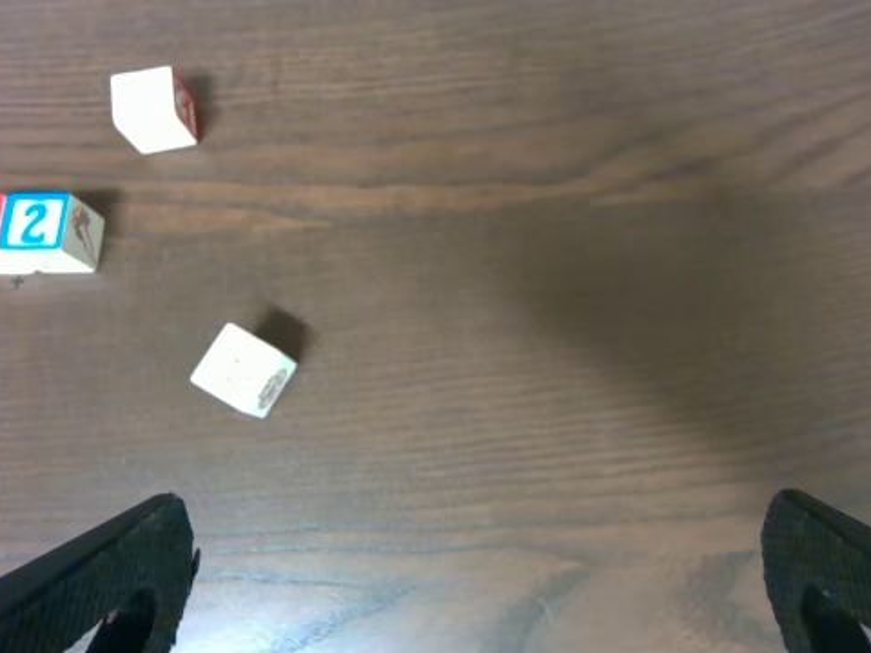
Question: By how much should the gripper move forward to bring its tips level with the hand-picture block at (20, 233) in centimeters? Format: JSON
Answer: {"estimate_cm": 19.2}

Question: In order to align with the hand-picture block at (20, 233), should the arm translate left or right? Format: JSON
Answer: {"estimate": "left"}

